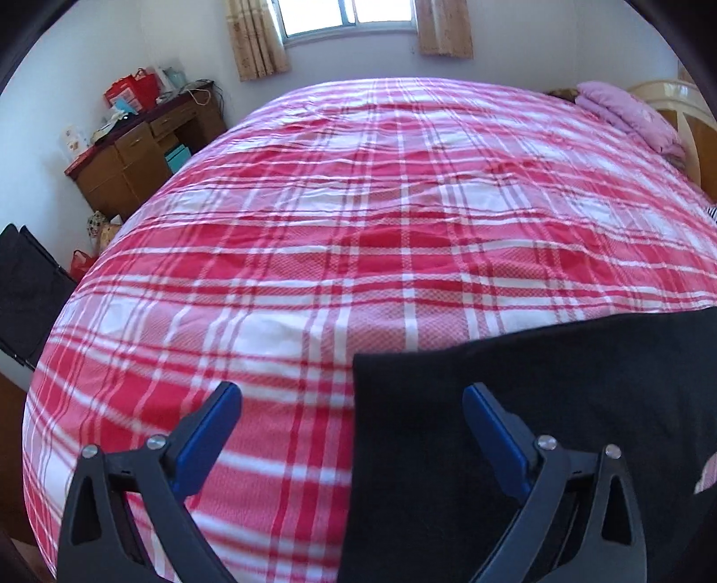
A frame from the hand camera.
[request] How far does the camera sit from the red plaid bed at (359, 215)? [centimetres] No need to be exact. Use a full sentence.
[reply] Measured from the camera, the red plaid bed at (359, 215) is 23cm away.
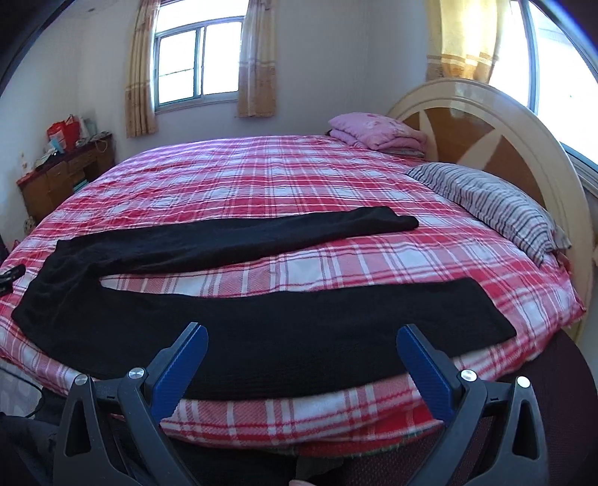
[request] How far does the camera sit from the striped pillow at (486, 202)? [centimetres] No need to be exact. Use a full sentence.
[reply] Measured from the camera, the striped pillow at (486, 202) is 48cm away.
